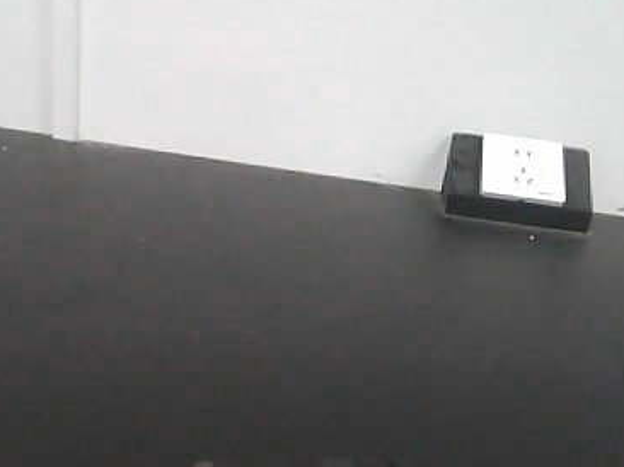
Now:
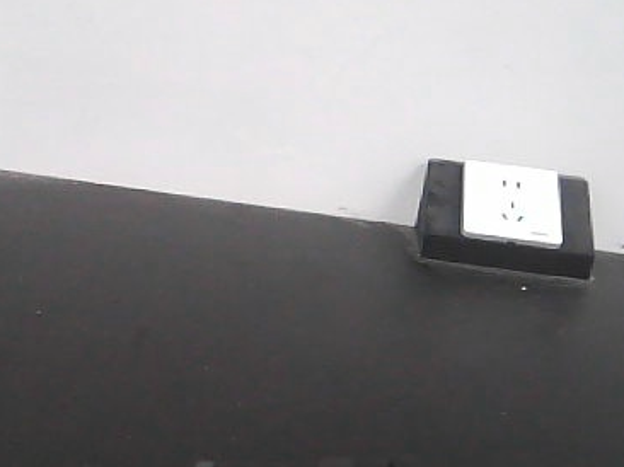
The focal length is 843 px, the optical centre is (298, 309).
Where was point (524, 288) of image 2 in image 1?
[532, 238]
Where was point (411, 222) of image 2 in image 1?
[438, 186]
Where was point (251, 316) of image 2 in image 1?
[308, 249]
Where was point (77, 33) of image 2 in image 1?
[161, 25]
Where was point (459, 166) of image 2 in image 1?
[478, 138]
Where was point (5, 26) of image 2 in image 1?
[102, 19]
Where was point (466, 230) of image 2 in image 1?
[484, 191]
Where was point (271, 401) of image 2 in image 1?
[327, 304]
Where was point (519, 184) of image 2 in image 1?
[529, 153]
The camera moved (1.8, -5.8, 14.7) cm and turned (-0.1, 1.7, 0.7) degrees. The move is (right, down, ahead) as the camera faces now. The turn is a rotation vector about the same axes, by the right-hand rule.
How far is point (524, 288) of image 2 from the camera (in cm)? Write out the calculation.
In image 1: (532, 238)
Lens distortion: small
Without the rotation = (532, 238) rotated by (0.1, -1.7, -0.7) degrees = (504, 234)
Shift in y = 234 - 288 = -54 px
Pixels from centre = 234 - 309 = -75 px
Depth = (focal length * move down - pixels from centre * move ahead) / shift = (843 * (-5.8) - (-75) * 14.7) / (-54) = (-4889.4 - (-1102.5)) / (-54) = -3786.9 / (-54) = 70.1 cm
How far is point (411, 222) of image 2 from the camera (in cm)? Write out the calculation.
In image 1: (438, 186)
Lens distortion: small
Without the rotation = (438, 186) rotated by (0.1, -1.7, -0.7) degrees = (411, 184)
Shift in y = 184 - 222 = -38 px
Pixels from centre = 184 - 309 = -125 px
Depth = (focal length * move down - pixels from centre * move ahead) / shift = (843 * (-5.8) - (-125) * 14.7) / (-38) = (-4889.4 - (-1837.5)) / (-38) = -3051.9 / (-38) = 80.3 cm
